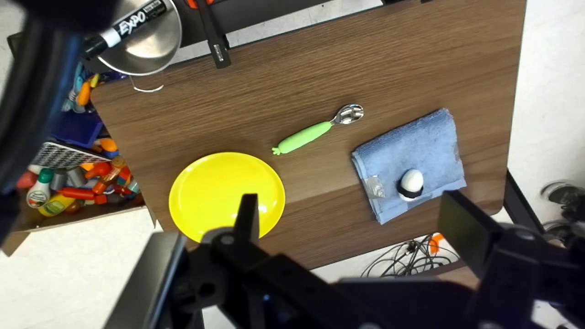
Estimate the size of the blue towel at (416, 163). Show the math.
Real span ~ 17.3 cm
Edge pixels: (363, 188), (457, 145)
Apparent span = sqrt((457 - 363)**2 + (188 - 145)**2) = 103 px
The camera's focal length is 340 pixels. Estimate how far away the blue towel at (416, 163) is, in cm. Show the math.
Distance = focal length * real span / apparent span = 340 * 17.3 / 103 = 57.1 cm
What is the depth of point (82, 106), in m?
0.886
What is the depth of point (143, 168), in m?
0.515
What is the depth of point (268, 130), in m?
0.519
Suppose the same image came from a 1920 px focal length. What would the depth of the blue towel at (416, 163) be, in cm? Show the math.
Distance = focal length * real span / apparent span = 1920 * 17.3 / 103 = 322.5 cm
